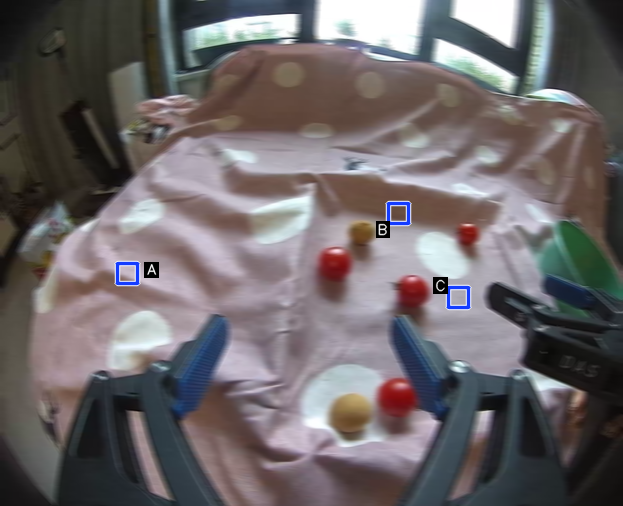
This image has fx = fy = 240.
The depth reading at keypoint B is 11 in.
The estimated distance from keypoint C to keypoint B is 5 in.
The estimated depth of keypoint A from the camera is 8 in.
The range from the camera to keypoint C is 8 in.
